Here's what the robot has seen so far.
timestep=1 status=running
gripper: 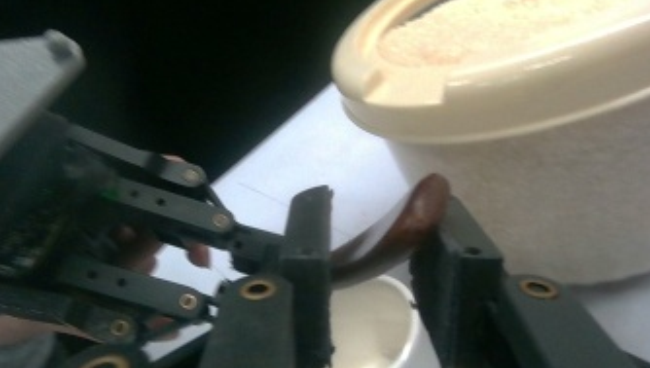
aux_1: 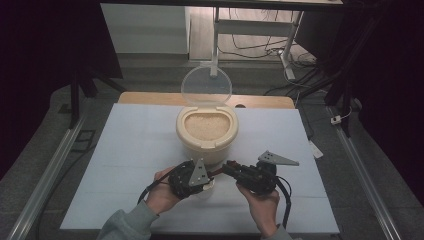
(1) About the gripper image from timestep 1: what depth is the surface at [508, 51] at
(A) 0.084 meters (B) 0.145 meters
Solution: B
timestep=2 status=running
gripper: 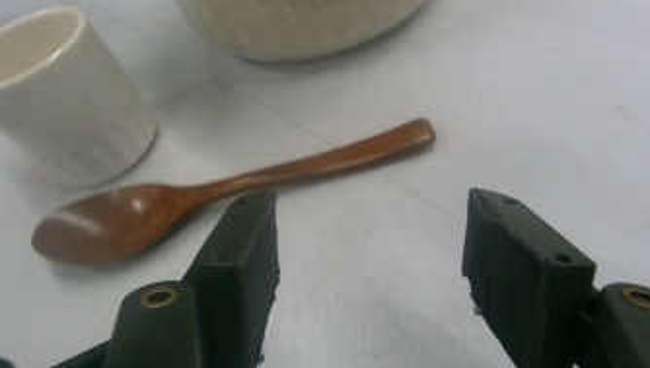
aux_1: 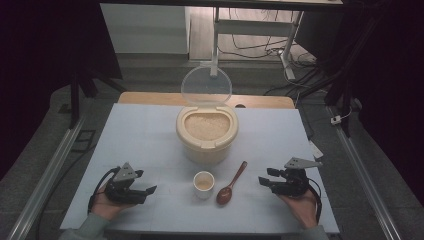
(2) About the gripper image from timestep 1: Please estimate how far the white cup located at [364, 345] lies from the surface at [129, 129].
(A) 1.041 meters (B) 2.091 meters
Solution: A
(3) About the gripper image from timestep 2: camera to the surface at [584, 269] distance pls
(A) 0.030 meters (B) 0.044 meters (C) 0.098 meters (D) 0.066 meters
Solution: D
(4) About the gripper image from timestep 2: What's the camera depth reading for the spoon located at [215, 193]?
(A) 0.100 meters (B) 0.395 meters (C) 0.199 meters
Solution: C
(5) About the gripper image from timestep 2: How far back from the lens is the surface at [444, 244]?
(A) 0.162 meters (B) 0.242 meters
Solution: A
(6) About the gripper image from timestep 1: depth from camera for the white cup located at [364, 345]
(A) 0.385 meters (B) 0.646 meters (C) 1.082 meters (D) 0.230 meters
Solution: D
